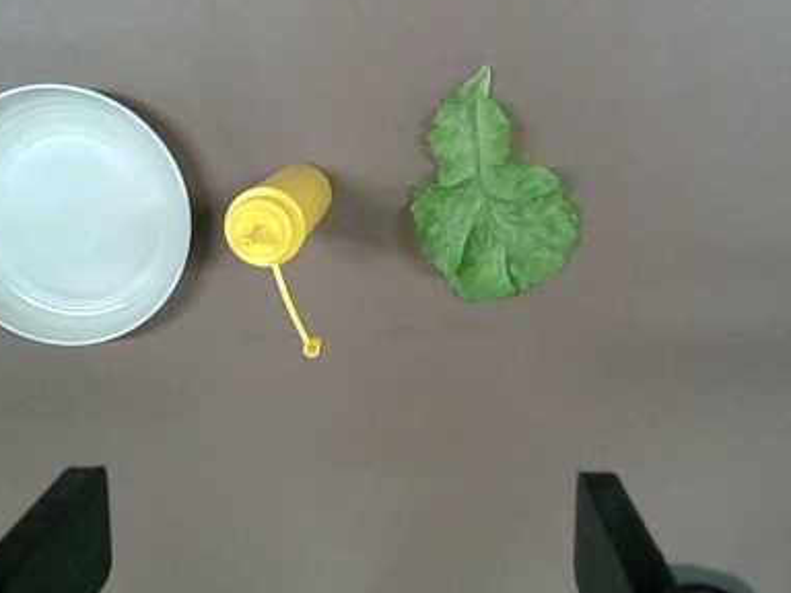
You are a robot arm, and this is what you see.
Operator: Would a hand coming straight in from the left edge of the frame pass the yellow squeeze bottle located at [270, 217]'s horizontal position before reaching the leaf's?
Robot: yes
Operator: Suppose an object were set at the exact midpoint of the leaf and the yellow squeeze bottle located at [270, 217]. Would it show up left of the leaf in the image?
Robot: yes
